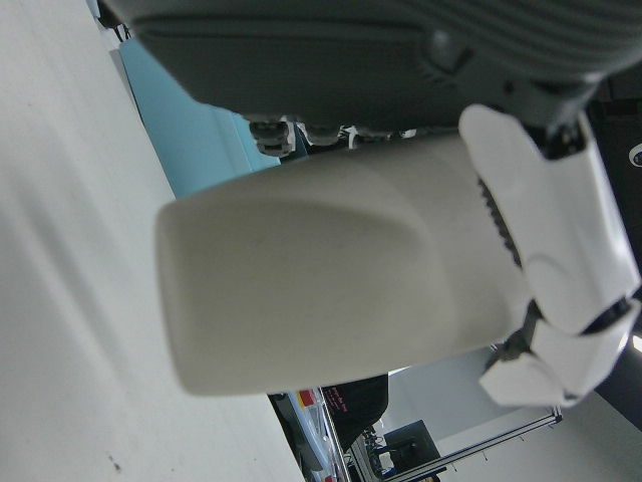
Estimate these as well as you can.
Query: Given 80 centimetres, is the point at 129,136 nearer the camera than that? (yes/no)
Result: Yes.
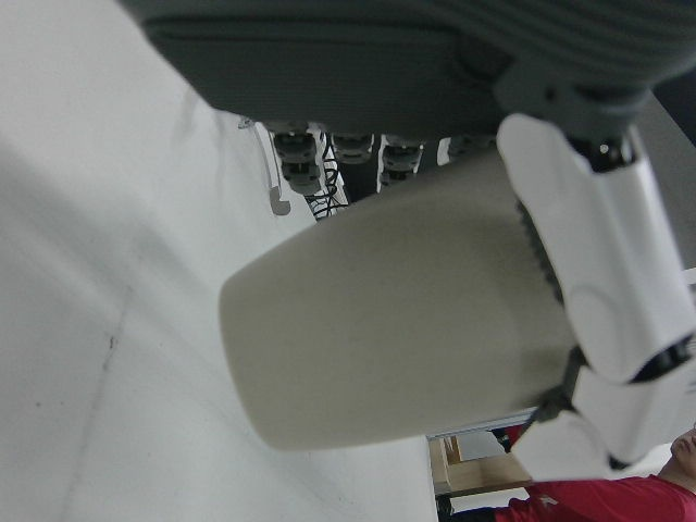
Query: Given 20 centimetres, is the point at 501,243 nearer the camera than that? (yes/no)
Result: Yes.
